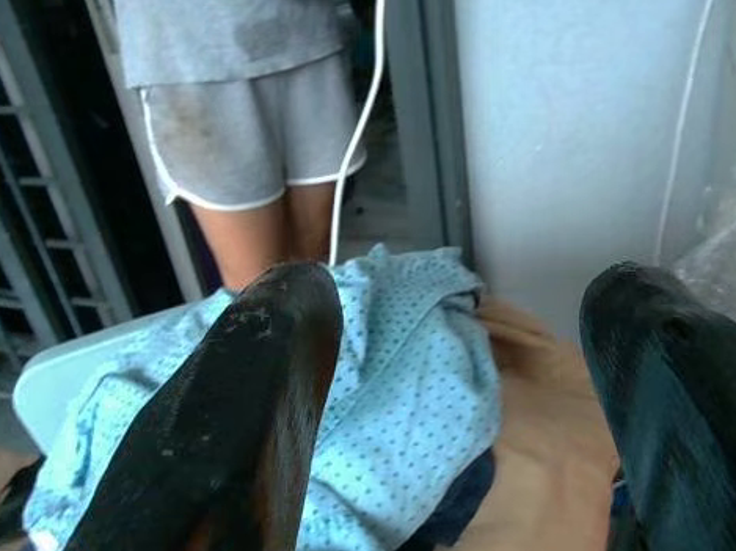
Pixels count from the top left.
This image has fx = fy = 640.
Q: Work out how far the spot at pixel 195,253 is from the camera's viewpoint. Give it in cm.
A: Estimated at 118.4 centimeters.
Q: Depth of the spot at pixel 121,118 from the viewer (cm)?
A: 111.6 centimeters from the camera.
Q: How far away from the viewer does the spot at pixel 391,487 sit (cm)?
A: The spot at pixel 391,487 sits about 25.1 centimeters away.
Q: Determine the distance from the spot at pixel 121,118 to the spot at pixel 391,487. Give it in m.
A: Around 1.032 meters, point to point.
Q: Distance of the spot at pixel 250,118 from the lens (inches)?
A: Roughly 31.3 inches.
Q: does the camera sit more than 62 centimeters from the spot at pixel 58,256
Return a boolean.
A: True
